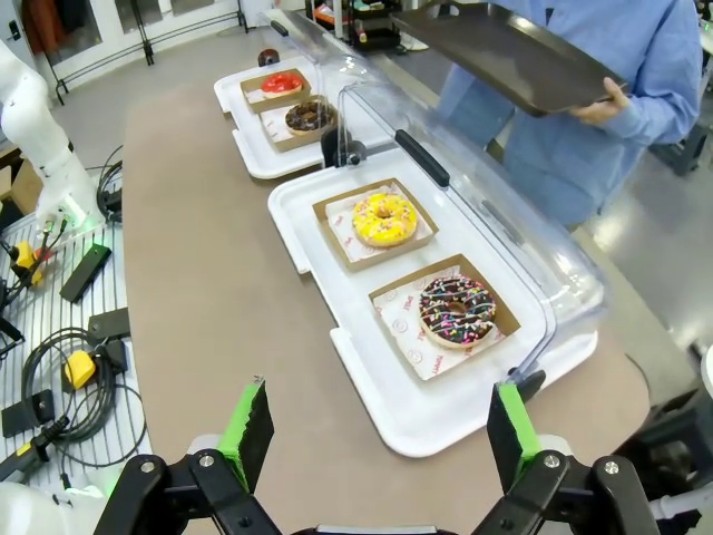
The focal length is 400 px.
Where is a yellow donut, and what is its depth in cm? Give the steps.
Location: (384, 217)
Edge pixels: (353, 220), (416, 220)
Size in pixels = 416 - 353 = 63 px
Physical size ≈ 8.8 cm
Distance from the camera = focal length · physical size / size in pixels = 400 · 8.8 / 63 = 55.9 cm
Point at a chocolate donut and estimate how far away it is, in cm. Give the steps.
Location: (457, 307)
Edge pixels: (419, 312), (494, 312)
Size in pixels = 494 - 419 = 75 px
Physical size ≈ 8.9 cm
Distance from the camera = focal length · physical size / size in pixels = 400 · 8.9 / 75 = 47.5 cm
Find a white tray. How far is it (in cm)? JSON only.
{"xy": [419, 417], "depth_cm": 42.1}
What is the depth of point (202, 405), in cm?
44.4
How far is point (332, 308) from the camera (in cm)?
49.4
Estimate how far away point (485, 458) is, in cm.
39.4
